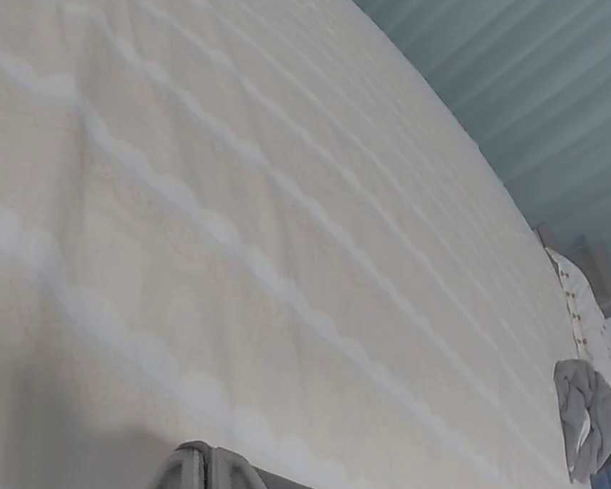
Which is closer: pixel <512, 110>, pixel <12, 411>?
Pixel <12, 411>
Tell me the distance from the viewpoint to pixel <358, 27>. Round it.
31 inches
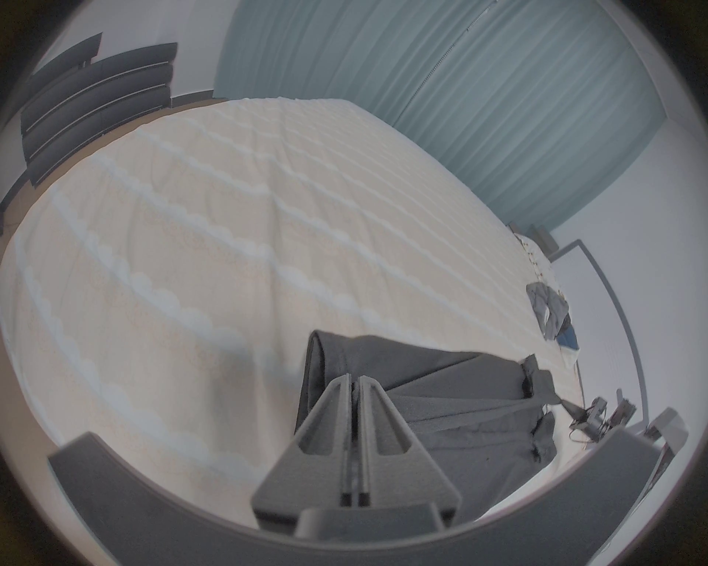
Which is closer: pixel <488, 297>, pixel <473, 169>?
Pixel <488, 297>
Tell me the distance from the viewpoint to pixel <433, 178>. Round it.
24 inches
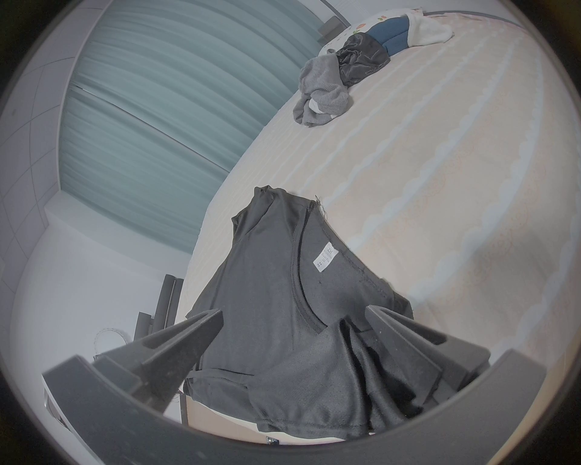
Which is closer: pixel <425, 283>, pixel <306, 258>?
Pixel <425, 283>
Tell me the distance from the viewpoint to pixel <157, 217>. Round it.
69 inches
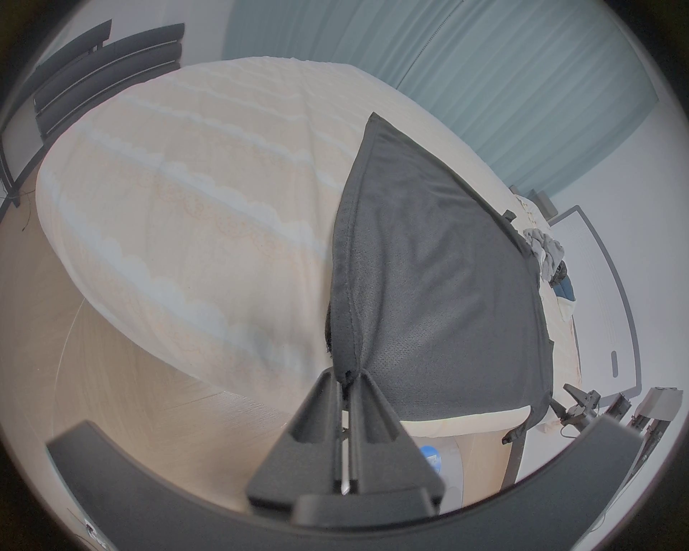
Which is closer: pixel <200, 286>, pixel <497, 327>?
Pixel <200, 286>
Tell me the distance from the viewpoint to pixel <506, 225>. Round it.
14 inches
